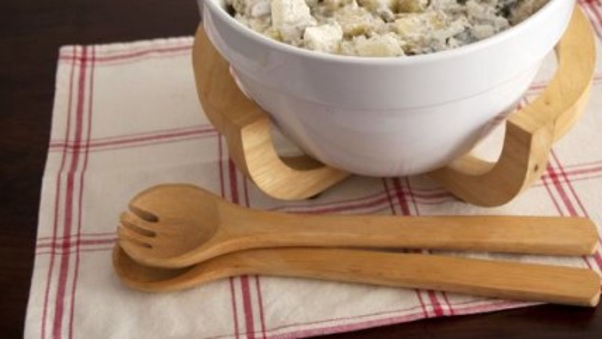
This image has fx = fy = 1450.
Query: Compute the depth of the bowl rim at (384, 59) in camera coordinates.
a) 290 mm
b) 705 mm
c) 186 mm
d) 452 mm
Result: b)
Query: How far apart, point to point, are the bowl rim at (384, 59) and the wooden bowl stand at (452, 176)?
a) 71 mm
b) 20 mm
c) 38 mm
d) 133 mm
Result: d)
Query: How far away from the viewer does the wooden bowl stand at (452, 176) sit?
a) 568 mm
b) 816 mm
Result: b)
Query: So how far away from us is the wooden serving spoon at (379, 274) in this picture?
a) 371 mm
b) 761 mm
c) 181 mm
Result: b)
Query: Straight-line distance, the wooden serving spoon at (379, 274) to the wooden utensil handle at (424, 231)?
a) 40 mm
b) 84 mm
Result: a)
Query: Distance of the wooden utensil handle at (424, 231) from the lens?
a) 785 mm
b) 455 mm
Result: a)
Query: Let me know the depth of the white ceramic bowl at (388, 87).
a) 716 mm
b) 361 mm
Result: a)
Query: Judging from the image, how far is the spot at (234, 259) from the white ceramic bowl at (388, 87)?
a) 136 mm
b) 230 mm
Result: a)
